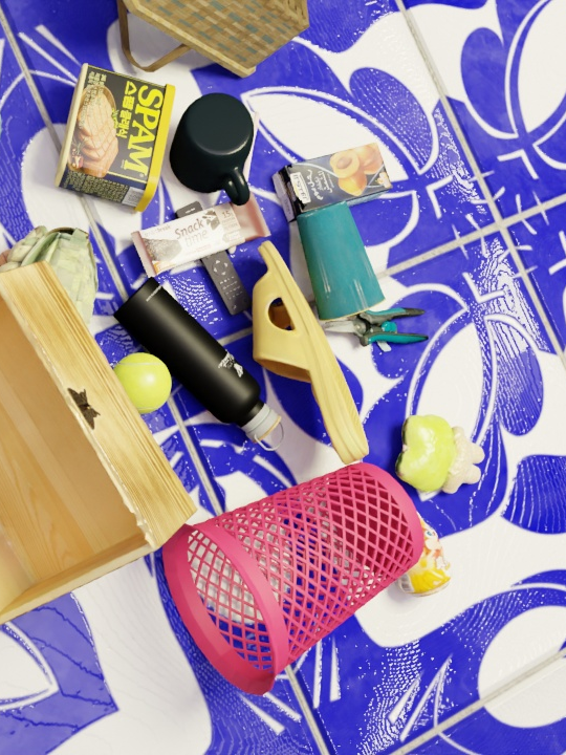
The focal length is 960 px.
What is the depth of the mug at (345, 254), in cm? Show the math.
Edges: (325, 206), (353, 314)
Real span ~ 12.6 cm
Span in pixels = sqrt((353 - 325)**2 + (314 - 206)**2) = 112 px
Depth = focal length * real span / span in pixels = 960 * 12.6 / 112 = 108.0 cm
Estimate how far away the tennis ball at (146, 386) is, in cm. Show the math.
Edges: (128, 354), (160, 408)
Real span ~ 6.6 cm
Span in pixels = sqrt((160 - 128)**2 + (408 - 354)**2) = 63 px
Depth = focal length * real span / span in pixels = 960 * 6.6 / 63 = 100.6 cm
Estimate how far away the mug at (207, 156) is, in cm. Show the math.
Edges: (231, 95), (231, 203)
Real span ~ 12.0 cm
Span in pixels = 203 - 95 = 108 px
Depth = focal length * real span / span in pixels = 960 * 12.0 / 108 = 106.7 cm
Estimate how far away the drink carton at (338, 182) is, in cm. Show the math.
Edges: (278, 196), (385, 167)
Real span ~ 13.2 cm
Span in pixels = sqrt((385 - 278)**2 + (196 - 167)**2) = 111 px
Depth = focal length * real span / span in pixels = 960 * 13.2 / 111 = 114.2 cm
